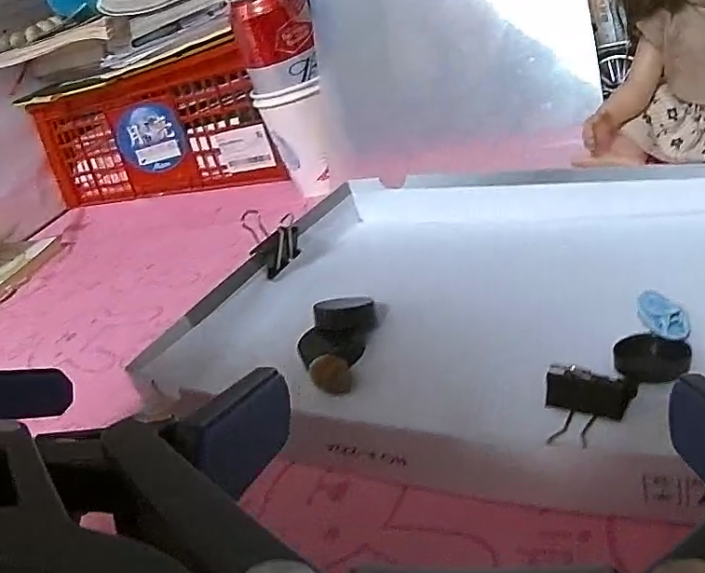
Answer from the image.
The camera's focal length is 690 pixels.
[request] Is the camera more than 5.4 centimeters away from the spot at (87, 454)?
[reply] Yes
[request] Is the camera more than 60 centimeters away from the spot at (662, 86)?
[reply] No
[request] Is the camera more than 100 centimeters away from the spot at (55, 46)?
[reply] No
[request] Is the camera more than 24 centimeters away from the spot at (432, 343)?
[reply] Yes
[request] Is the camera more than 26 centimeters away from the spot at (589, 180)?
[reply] Yes
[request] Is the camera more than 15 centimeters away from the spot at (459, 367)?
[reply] Yes
